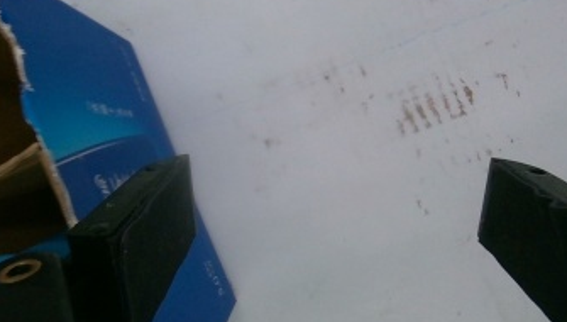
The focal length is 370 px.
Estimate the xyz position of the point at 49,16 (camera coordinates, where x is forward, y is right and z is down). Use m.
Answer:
(0.204, -0.128, -0.079)

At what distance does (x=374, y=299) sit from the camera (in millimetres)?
329

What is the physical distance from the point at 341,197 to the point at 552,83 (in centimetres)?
21.1

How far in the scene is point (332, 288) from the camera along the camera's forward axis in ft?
1.084

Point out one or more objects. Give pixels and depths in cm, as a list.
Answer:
- brown smudges (435, 104): 31.4 cm

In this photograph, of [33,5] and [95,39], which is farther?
[95,39]

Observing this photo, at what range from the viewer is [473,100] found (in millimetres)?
312

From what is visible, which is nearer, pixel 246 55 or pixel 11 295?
pixel 11 295

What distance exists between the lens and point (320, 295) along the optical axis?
331 millimetres

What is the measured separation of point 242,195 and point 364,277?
0.131 metres

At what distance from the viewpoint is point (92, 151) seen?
0.641ft

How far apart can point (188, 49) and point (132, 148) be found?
11.6 centimetres

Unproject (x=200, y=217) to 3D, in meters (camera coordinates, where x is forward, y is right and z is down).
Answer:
(0.325, -0.072, 0.049)

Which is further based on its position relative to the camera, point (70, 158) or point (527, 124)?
point (527, 124)

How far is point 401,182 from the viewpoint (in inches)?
12.61

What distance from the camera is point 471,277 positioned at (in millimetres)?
324

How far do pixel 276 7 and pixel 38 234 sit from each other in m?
0.255

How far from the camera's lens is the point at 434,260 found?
1.064 ft
